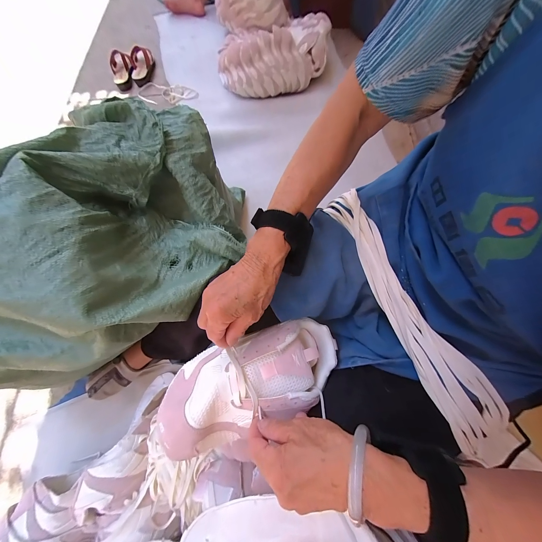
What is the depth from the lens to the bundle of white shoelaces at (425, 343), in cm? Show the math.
Edge pixels: (344, 194), (489, 437)
Real size parallel to the image plane ≈ 36.8 cm
Size in pixels = √((489 − 344)² + (437 − 194)²) = 283 px
Focal length ≈ 230 px
Depth = focal length × real size / size in pixels = 230 × 36.8 / 283 = 29.9 cm
